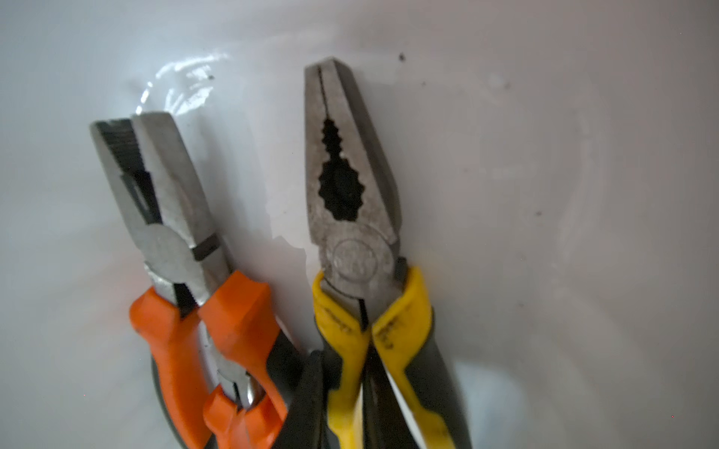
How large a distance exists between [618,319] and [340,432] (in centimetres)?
8.2

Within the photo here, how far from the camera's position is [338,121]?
0.199ft

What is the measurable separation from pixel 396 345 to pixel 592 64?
7.0 centimetres

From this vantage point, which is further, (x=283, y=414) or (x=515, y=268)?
(x=283, y=414)

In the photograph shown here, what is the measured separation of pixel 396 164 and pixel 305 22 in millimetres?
40

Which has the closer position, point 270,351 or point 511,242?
point 511,242

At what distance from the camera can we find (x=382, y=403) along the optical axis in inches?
2.68

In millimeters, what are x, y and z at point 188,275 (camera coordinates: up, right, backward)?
(-16, -51, -82)

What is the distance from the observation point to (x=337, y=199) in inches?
2.61

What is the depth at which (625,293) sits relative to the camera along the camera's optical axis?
61 millimetres

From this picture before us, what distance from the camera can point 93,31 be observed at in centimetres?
8.2

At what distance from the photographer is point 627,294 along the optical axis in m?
0.061

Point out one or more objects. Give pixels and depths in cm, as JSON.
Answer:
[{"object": "yellow pliers", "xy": [354, 217], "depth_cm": 6.3}]

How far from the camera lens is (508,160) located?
0.059 meters

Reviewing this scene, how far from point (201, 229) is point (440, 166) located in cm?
7.2

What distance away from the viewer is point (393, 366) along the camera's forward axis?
0.066 metres

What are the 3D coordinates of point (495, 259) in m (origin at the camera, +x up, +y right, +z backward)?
(-0.010, 0.040, -0.068)
